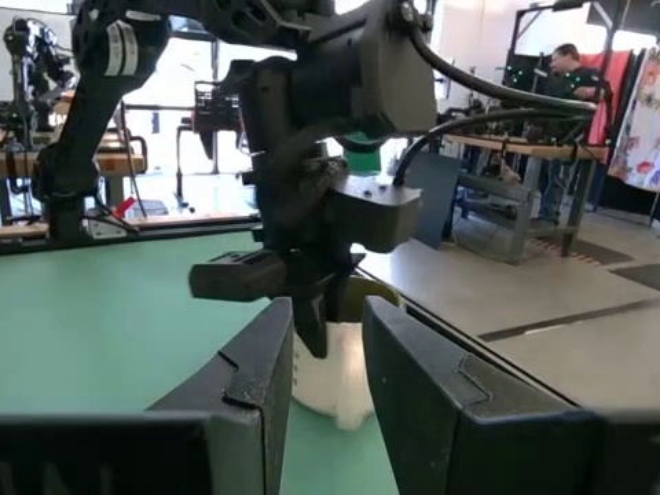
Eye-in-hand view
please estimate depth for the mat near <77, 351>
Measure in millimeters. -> roughly 404 mm
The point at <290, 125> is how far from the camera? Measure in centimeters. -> roughly 27.7 cm
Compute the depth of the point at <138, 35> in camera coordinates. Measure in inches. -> roughly 17.5 in
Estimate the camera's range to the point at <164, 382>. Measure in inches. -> roughly 14.6 in
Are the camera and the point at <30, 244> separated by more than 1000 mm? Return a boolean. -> false
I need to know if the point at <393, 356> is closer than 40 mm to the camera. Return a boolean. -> false
